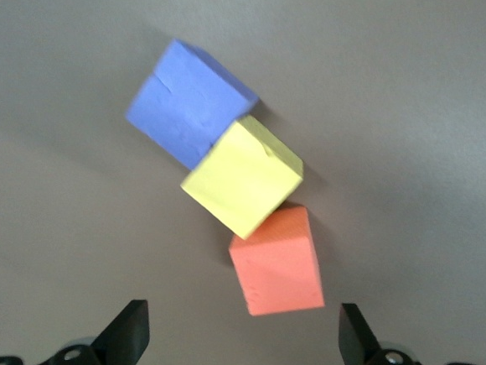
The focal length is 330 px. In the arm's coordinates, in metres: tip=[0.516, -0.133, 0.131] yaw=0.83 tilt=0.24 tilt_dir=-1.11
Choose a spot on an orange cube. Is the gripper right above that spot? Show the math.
Orange cube: at (276, 263)
Spot straight below the gripper: (260, 247)
Gap right in the image ~ 0.012 m
Gap up in the image ~ -0.012 m
Image right, in the arm's axes = (cos(yaw), sin(yaw)) = (cos(0.83), sin(0.83)) = (0.675, 0.738)
Image up, in the arm's axes = (-sin(yaw), cos(yaw)) = (-0.738, 0.675)
Move = gap right * image right + gap up * image up = 0.012 * (0.675, 0.738) + (-0.012) * (-0.738, 0.675) = (0.017, 0.001) m
Goal = tip + move = (0.516, -0.133) + (0.017, 0.001) = (0.533, -0.132) m
Distance to move = sqrt(0.017**2 + 0.001**2) = 0.017 m
Lined up (within 0.02 m)? 0.017 < 0.02, so yes
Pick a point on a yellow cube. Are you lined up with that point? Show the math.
Yellow cube: at (243, 175)
Spot straight below the gripper: (260, 247)
Gap right in the image ~ -0.010 m
Gap up in the image ~ 0.055 m
Image right, in the arm's axes = (cos(yaw), sin(yaw)) = (cos(0.83), sin(0.83)) = (0.675, 0.738)
Image up, in the arm's axes = (-sin(yaw), cos(yaw)) = (-0.738, 0.675)
Move = gap right * image right + gap up * image up = -0.010 * (0.675, 0.738) + 0.055 * (-0.738, 0.675) = (-0.047, 0.030) m
Goal = tip + move = (0.516, -0.133) + (-0.047, 0.030) = (0.469, -0.103) m
Distance to move = sqrt((-0.047)**2 + 0.030**2) = 0.056 m
Lined up (within 0.02 m)? 0.056 >= 0.02, so no
